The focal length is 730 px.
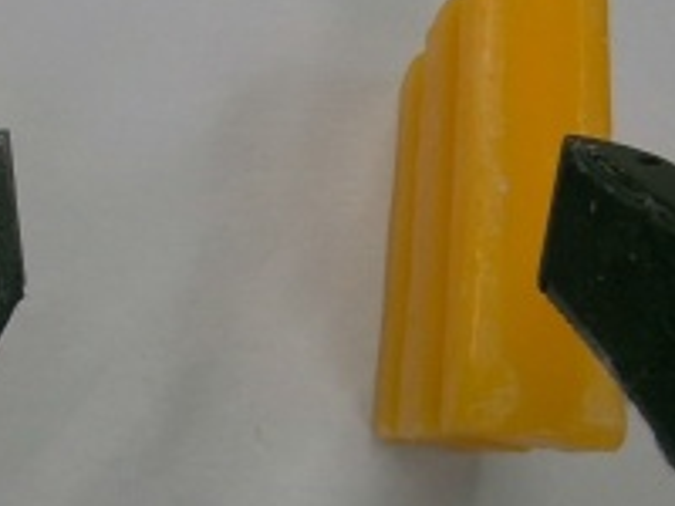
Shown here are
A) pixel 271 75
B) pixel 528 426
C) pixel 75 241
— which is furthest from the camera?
pixel 271 75

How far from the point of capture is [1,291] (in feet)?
0.31

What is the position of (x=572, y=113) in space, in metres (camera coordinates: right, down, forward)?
(0.046, -0.028, 0.150)

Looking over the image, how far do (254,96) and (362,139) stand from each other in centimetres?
3.5

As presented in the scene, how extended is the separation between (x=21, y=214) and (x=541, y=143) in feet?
0.45

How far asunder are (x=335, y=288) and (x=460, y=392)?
0.249ft

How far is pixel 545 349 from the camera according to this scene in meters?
0.13

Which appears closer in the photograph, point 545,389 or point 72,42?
point 545,389

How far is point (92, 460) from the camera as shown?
0.592 feet

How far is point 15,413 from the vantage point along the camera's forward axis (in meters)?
0.18

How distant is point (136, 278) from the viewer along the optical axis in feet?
0.64

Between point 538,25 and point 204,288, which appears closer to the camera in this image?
point 538,25

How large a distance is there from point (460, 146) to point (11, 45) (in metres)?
0.14

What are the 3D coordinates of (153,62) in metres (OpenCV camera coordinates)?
(-0.056, -0.058, 0.214)

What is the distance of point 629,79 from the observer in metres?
0.24

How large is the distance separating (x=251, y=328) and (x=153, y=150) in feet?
0.19

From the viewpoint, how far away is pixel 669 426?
0.09m

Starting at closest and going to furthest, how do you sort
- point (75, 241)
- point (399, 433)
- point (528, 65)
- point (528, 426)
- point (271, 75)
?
point (528, 426), point (528, 65), point (399, 433), point (75, 241), point (271, 75)

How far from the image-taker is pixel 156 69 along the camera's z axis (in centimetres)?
21.3

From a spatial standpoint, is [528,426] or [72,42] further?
[72,42]

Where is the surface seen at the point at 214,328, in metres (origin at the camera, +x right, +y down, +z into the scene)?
(-0.033, 0.020, 0.195)

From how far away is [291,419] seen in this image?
19.2 centimetres

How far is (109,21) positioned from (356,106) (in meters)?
0.08
